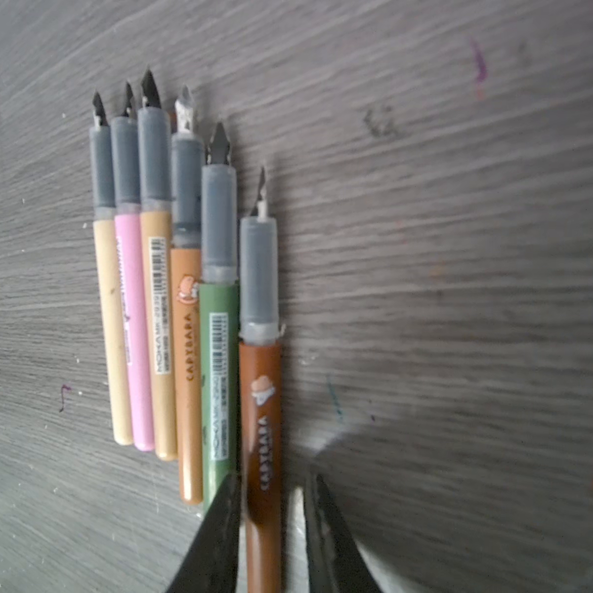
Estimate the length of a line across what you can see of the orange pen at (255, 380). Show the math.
True span ≈ 1.1 cm
Edges: (239, 381), (280, 380)
Span in the image = √((280 − 239)² + (381 − 380)²) = 41 px
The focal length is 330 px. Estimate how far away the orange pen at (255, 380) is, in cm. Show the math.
Depth = focal length × true span / span in the image = 330 × 1.1 / 41 = 8.9 cm
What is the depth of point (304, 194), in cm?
9.2
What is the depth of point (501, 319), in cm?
7.2
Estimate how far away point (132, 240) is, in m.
0.11
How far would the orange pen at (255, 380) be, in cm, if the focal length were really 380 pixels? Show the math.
Depth = focal length × true span / span in the image = 380 × 1.1 / 41 = 10.2 cm
